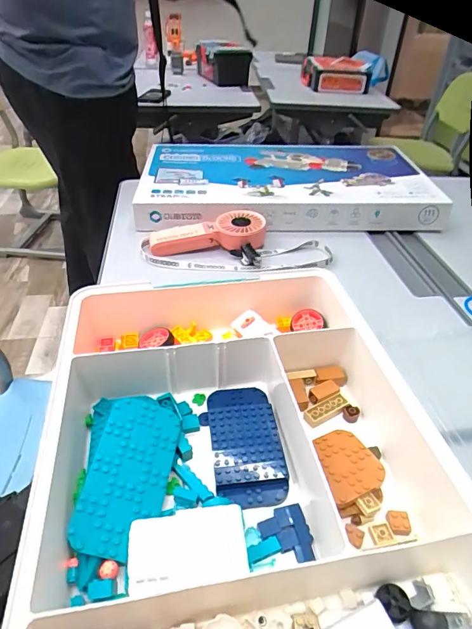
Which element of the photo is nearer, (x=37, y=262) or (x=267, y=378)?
(x=267, y=378)

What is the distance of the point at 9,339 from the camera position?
137.4 cm

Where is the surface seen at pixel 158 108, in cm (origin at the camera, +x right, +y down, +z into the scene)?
(-25.6, -68.6, 138.4)

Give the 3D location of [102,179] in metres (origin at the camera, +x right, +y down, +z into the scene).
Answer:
(-0.345, -0.349, 1.078)

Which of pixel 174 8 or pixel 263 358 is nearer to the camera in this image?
pixel 263 358

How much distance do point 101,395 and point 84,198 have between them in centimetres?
87.9

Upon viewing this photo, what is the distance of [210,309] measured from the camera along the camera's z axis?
19.72 inches

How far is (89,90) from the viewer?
890mm

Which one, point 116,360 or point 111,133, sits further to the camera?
point 111,133

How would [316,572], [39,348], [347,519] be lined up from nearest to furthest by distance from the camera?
[316,572] → [347,519] → [39,348]

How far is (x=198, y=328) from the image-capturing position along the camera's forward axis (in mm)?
513

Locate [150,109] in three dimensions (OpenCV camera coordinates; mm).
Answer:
(-286, -689, 1398)

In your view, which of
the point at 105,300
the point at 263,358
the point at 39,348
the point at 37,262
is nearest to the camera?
the point at 263,358

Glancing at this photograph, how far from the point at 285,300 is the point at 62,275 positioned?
57.34 inches

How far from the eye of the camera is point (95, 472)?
33.2 cm

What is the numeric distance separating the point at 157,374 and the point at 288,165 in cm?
58.3

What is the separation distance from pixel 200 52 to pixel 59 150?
0.901m

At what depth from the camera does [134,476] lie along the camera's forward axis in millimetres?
339

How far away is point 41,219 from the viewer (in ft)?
6.633

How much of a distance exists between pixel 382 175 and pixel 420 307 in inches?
13.86

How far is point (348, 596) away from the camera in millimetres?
293

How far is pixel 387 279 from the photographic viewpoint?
635 mm

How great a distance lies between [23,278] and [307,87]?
4.568 feet
